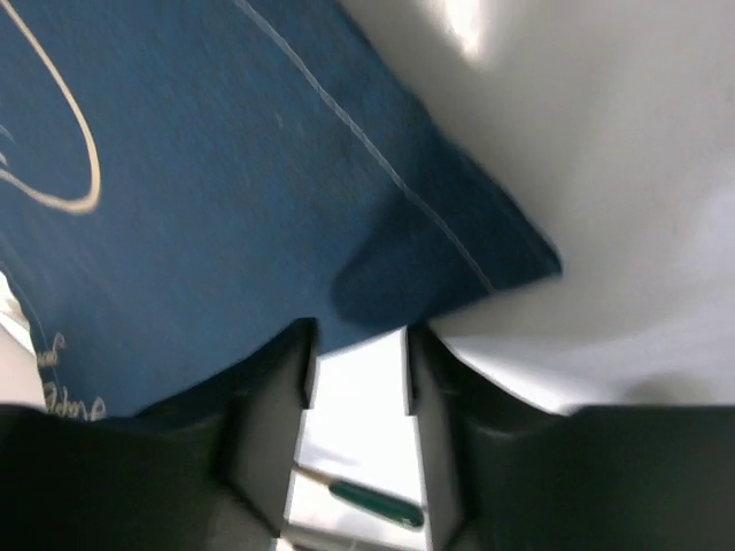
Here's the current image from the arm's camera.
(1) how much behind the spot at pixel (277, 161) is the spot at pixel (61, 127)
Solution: 5.1 cm
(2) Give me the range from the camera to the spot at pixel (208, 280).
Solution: 19.2 cm
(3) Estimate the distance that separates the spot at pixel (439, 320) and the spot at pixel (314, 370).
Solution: 4.5 cm
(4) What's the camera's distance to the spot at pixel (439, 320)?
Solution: 13.7 cm
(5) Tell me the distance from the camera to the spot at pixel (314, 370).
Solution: 14.9 cm
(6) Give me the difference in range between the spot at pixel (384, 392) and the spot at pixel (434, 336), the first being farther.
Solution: 6.5 cm
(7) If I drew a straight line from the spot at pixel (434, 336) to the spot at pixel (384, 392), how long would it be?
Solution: 7.4 cm
